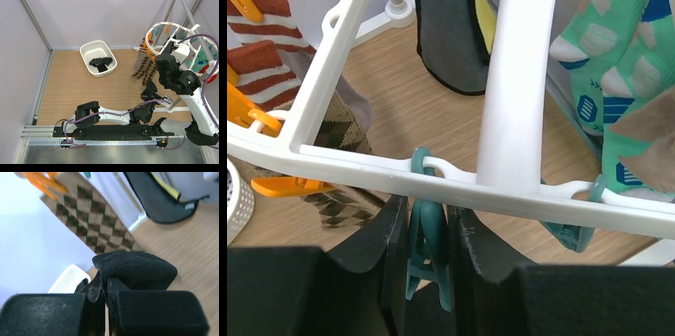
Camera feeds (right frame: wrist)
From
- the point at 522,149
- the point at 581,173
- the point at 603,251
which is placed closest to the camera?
the point at 522,149

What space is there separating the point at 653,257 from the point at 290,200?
0.566m

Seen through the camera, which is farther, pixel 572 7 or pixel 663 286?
pixel 572 7

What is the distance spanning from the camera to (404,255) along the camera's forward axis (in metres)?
0.123

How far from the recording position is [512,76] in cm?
14.1

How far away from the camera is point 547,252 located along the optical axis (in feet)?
1.686

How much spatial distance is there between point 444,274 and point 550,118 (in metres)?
0.495

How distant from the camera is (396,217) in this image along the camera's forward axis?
11.2 centimetres

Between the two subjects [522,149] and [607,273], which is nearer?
[607,273]

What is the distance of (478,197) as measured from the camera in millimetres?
128

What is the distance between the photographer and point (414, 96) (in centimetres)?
61.6

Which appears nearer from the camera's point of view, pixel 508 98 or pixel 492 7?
pixel 508 98

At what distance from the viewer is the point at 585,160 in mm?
560

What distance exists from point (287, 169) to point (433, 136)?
463 mm

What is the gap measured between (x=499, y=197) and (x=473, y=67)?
422 mm

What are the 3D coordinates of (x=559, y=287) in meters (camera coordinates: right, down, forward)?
(0.011, 0.012, 0.036)

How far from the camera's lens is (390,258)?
9.1cm

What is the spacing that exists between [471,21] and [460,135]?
0.663 ft

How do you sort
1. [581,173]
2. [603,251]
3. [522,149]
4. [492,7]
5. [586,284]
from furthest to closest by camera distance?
[492,7] → [581,173] → [603,251] → [522,149] → [586,284]

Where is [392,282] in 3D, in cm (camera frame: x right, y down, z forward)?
(-1.6, 3.2, 9.4)

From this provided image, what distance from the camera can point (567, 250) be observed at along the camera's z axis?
51.4 centimetres

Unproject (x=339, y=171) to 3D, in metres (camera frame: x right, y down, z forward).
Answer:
(-0.043, 0.001, 0.129)

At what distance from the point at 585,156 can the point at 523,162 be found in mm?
473
